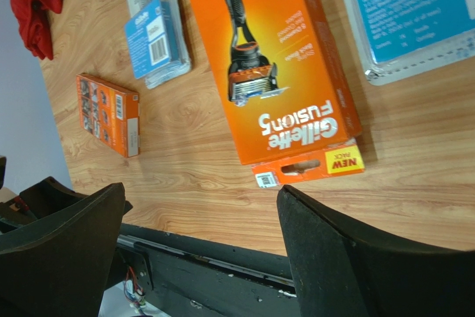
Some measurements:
- Which direction, right or left, gets the small pack at (107,112) over to the orange box at (272,79)?
A. right B. left
- A. right
- compared to the small pack at (107,112), is the orange box at (272,79) farther from or closer to the camera?
A. farther B. closer
- B. closer
